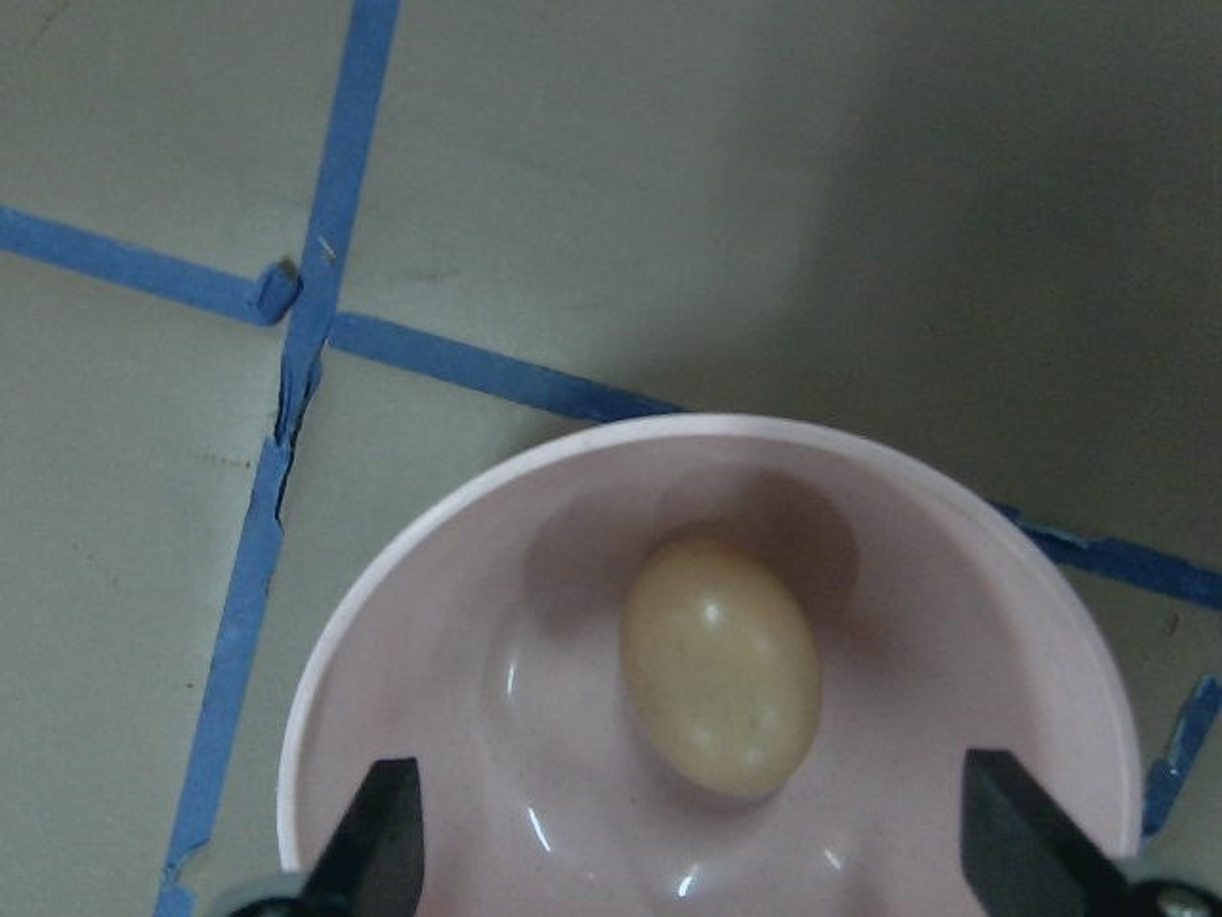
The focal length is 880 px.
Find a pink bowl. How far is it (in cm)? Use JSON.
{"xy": [464, 658], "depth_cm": 19.0}
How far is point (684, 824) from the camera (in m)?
0.209
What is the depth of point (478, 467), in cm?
20.2
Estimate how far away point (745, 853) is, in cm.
20.7
